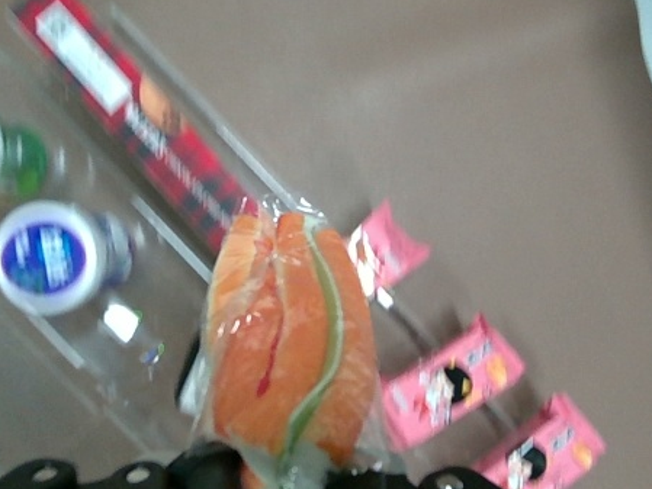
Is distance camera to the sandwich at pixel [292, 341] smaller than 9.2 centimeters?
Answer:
no
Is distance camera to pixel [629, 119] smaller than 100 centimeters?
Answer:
yes
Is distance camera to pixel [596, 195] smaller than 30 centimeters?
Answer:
no
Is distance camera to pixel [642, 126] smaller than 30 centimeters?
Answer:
no
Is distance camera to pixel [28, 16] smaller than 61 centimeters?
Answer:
yes
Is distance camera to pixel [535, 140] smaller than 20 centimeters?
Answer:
no
